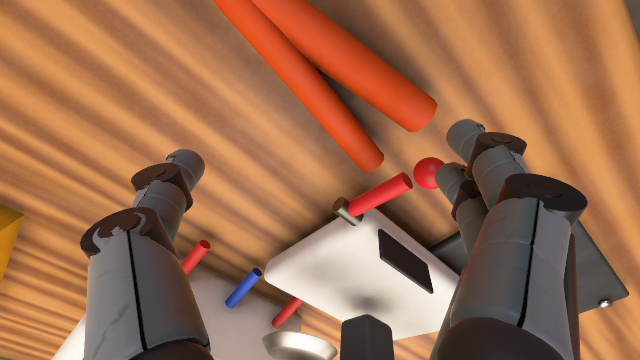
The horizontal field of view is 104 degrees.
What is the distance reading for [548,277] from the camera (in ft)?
0.156

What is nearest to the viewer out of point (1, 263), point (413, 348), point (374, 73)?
point (374, 73)

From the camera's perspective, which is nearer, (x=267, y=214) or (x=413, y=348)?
(x=267, y=214)

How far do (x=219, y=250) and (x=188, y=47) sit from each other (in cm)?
25.5

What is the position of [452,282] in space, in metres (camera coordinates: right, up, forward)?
(0.157, -0.121, 0.296)

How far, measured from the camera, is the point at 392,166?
27.4 centimetres

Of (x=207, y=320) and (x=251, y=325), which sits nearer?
(x=207, y=320)

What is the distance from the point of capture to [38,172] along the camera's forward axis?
283 mm

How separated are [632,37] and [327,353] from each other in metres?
0.375

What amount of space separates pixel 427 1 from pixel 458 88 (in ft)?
0.255

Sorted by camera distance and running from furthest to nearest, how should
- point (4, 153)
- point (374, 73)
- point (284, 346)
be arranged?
point (4, 153), point (284, 346), point (374, 73)

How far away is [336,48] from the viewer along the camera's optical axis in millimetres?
182

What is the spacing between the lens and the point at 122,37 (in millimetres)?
209

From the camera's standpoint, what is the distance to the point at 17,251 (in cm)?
35.7

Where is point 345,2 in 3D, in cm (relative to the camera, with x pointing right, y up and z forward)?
(2.0, 13.8, 19.4)

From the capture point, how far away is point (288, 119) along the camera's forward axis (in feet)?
0.807

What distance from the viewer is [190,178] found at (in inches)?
4.53

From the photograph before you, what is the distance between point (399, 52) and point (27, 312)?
28.40 inches

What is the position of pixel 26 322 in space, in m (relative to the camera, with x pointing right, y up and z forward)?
(-0.546, -0.265, 0.465)

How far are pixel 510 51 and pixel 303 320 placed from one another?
474 millimetres

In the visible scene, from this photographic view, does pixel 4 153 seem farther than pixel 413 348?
No

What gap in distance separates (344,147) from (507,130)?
16.9cm

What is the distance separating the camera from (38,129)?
0.255 meters
